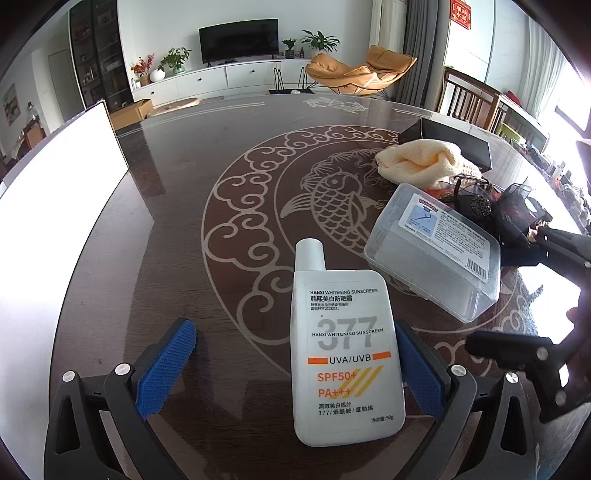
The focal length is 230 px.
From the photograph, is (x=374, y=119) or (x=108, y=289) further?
(x=374, y=119)

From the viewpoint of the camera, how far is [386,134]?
0.868 feet

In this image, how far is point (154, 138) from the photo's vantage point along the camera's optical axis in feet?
0.887

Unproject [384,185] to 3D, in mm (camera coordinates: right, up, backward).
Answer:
(87, 66, -190)

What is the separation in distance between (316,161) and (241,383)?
19.7 cm

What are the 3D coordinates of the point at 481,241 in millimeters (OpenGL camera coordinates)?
(124, 10, -109)

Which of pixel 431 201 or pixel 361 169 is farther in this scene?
pixel 361 169

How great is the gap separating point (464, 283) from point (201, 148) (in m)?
0.281

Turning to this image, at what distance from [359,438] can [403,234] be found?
102mm

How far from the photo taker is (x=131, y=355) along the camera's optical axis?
10.1 centimetres

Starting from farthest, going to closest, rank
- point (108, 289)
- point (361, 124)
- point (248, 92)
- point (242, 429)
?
point (248, 92) → point (361, 124) → point (108, 289) → point (242, 429)

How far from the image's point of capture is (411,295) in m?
0.126

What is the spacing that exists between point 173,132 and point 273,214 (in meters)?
0.258

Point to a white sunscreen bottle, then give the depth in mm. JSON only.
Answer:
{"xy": [347, 350], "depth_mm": 91}

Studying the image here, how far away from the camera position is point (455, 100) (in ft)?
4.420

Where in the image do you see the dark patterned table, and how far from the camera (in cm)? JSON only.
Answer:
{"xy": [177, 236], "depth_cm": 15.2}

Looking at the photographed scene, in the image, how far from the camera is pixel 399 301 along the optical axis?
0.124 m

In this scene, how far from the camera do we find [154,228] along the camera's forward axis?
158mm

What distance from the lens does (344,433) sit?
7.0 cm
